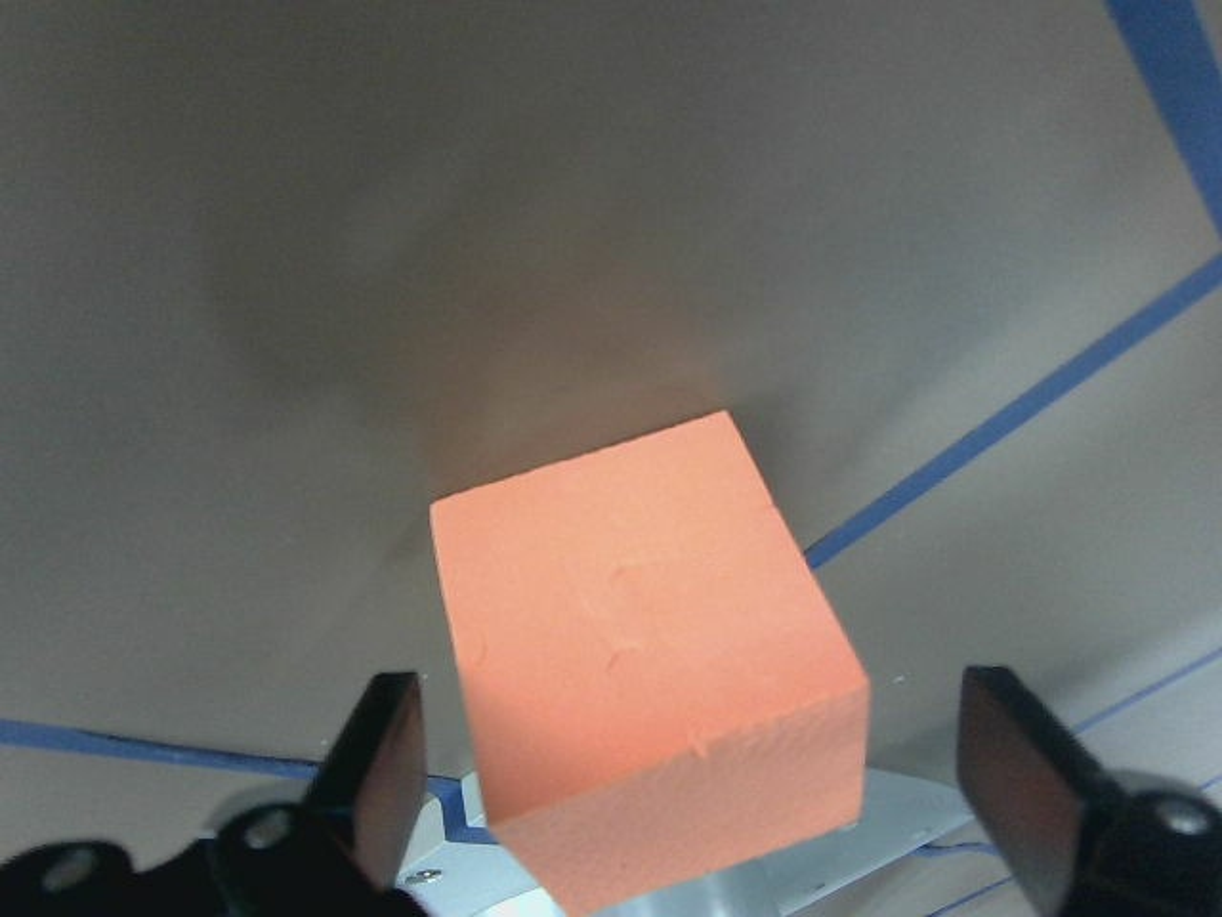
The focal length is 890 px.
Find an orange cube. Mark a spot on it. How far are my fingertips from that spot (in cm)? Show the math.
Where the fingertips would meet: at (690, 671), depth ≈ 15.9 cm
Orange cube: at (669, 688), depth ≈ 13.8 cm
Ahead = object depth - fingertip depth = 13.8 - 15.9 = -2.1 cm
Right of the fingertips ≈ -0.5 cm
Down from the fingertips ≈ -0.3 cm
Distance = √(ahead² + right² + down²) = √((-2.1)² + (-0.5)² + (-0.3)²) = 2.2 cm
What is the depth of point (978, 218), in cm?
15.6
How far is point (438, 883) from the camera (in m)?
0.286
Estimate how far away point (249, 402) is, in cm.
14.7
